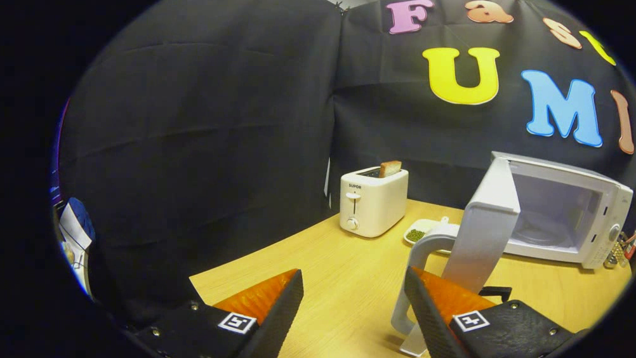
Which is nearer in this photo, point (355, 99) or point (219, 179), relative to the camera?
point (219, 179)

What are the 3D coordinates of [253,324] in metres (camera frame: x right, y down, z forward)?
(-0.033, 0.071, 0.066)

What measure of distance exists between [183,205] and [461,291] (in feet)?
2.373

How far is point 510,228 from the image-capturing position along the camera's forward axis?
0.224 feet

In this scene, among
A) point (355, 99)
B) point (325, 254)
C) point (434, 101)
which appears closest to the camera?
point (325, 254)

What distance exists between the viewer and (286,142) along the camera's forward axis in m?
0.781

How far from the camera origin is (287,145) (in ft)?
2.578

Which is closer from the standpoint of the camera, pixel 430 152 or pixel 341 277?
pixel 341 277

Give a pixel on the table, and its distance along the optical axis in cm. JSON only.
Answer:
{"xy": [337, 284], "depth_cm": 31.1}

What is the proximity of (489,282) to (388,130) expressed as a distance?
0.695 metres

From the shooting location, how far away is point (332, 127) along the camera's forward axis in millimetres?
919

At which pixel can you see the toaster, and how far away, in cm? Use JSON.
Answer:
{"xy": [373, 202], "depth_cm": 41.5}

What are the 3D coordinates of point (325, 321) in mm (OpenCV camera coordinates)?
(-1, 229, 228)

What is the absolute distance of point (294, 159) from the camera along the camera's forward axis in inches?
32.16

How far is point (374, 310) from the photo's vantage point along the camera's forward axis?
0.788ft

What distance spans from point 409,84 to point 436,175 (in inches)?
16.73

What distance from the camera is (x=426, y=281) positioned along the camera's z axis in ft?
0.337

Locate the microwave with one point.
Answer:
[568, 218]

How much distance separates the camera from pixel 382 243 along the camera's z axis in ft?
1.391

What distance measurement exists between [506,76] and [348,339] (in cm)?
92.5
